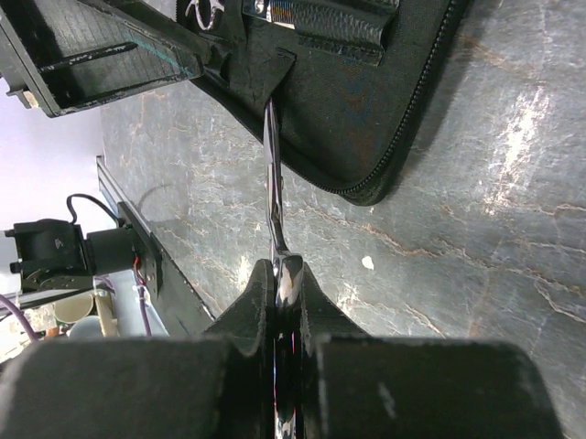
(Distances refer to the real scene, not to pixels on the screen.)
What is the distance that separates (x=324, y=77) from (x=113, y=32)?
4.62 inches

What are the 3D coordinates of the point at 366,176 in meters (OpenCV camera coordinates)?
(0.031, -0.018, 0.148)

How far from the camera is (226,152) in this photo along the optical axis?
26.7cm

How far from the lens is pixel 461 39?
0.388 ft

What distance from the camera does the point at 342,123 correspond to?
15.7 cm

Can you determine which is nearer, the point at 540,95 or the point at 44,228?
the point at 540,95

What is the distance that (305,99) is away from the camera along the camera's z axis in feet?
0.569

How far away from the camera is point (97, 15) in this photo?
18.2cm

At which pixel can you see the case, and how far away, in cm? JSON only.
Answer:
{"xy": [366, 119], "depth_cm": 14.5}

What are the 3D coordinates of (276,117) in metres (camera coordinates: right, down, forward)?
(-0.008, -0.052, 0.182)

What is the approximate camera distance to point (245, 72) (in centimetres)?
21.2

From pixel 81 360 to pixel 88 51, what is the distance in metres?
0.208

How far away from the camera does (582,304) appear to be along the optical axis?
0.103 metres

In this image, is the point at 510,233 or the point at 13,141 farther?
the point at 13,141

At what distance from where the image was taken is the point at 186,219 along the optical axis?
360 millimetres

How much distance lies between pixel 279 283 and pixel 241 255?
165 mm

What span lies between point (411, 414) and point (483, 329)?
118mm

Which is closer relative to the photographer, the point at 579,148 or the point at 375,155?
the point at 579,148
